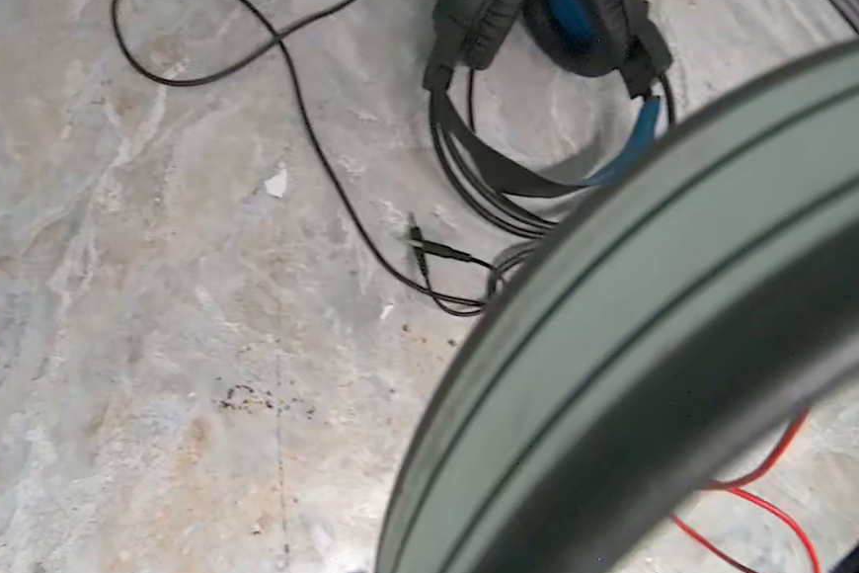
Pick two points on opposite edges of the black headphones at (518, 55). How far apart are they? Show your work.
Real size ≈ 17.4 cm
Edge pixels: (434, 42), (661, 79)
Size in the image = √((661 - 434)² + (79 - 42)²) = 230 px
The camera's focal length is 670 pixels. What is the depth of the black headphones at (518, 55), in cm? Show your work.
Depth = focal length · real size / size in the image = 670 · 17.4 / 230 = 50.7 cm
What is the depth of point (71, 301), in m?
0.413
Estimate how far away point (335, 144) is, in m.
0.486
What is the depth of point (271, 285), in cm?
44.1
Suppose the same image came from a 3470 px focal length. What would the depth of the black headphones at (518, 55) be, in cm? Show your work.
Depth = focal length · real size / size in the image = 3470 · 17.4 / 230 = 262.5 cm
